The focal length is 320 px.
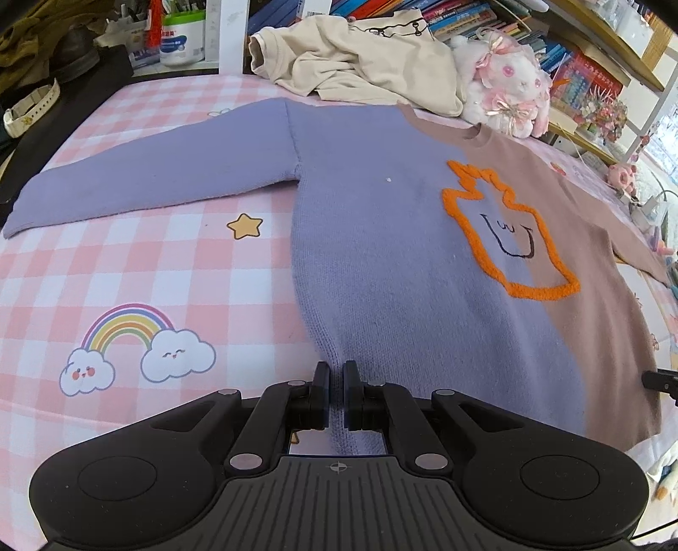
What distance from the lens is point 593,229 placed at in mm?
315

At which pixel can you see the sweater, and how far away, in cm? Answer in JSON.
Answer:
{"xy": [382, 237], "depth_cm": 21.5}

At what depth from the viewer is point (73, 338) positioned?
0.471 feet

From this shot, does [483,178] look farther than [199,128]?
Yes

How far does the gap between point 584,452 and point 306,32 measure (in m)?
0.491

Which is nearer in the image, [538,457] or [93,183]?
[538,457]

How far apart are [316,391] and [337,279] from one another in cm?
9.6

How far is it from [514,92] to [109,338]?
22.81 inches

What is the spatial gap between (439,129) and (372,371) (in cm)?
34.0

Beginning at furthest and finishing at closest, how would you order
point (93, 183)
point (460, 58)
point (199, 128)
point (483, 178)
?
point (460, 58) → point (483, 178) → point (199, 128) → point (93, 183)

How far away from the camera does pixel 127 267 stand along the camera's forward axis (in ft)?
0.586

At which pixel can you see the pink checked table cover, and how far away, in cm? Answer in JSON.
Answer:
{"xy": [127, 263], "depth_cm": 18.1}

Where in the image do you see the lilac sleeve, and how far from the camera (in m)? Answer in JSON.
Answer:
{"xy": [148, 178], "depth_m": 0.226}

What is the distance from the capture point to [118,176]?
0.222 meters

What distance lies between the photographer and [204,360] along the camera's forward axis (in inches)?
6.27

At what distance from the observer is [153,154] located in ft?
0.794

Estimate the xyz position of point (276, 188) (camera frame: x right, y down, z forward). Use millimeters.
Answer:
(-52, -84, 244)

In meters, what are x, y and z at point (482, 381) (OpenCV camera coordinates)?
(0.085, 0.053, 0.170)

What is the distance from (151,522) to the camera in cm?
3.7

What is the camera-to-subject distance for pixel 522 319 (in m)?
0.208
